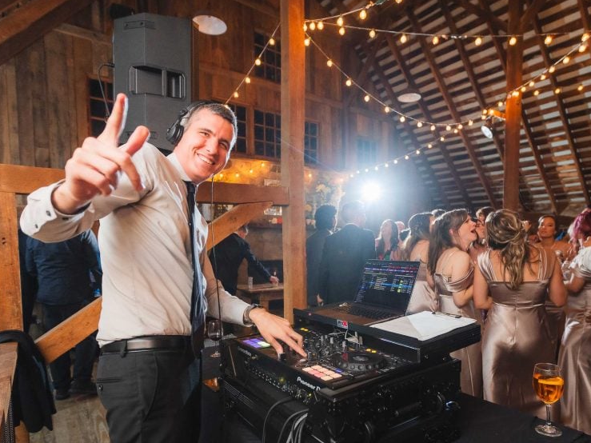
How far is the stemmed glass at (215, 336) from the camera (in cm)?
234.4
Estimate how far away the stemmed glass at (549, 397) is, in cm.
126.3
